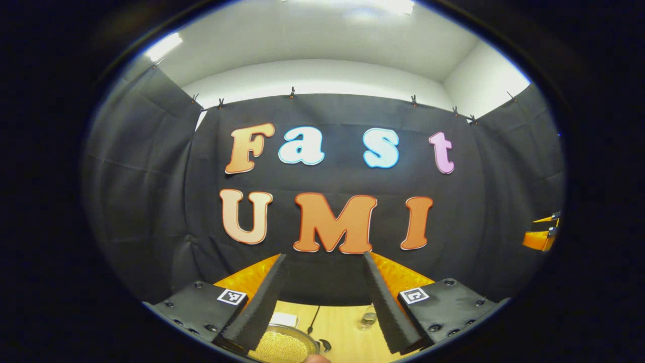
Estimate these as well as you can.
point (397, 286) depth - 0.07 meters
